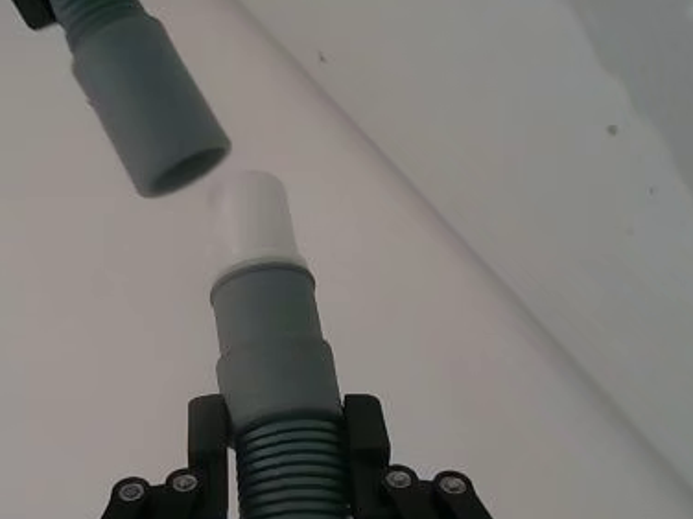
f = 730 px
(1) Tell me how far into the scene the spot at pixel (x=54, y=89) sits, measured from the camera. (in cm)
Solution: 60.2 centimetres.
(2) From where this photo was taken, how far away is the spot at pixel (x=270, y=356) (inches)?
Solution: 6.4 inches.
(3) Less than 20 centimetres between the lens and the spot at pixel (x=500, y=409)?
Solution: No.
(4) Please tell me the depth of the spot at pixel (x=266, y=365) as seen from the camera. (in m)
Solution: 0.162 metres.
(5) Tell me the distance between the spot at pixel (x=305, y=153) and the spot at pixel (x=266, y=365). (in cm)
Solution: 38.1 centimetres.
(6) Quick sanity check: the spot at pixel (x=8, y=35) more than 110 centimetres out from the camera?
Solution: No.
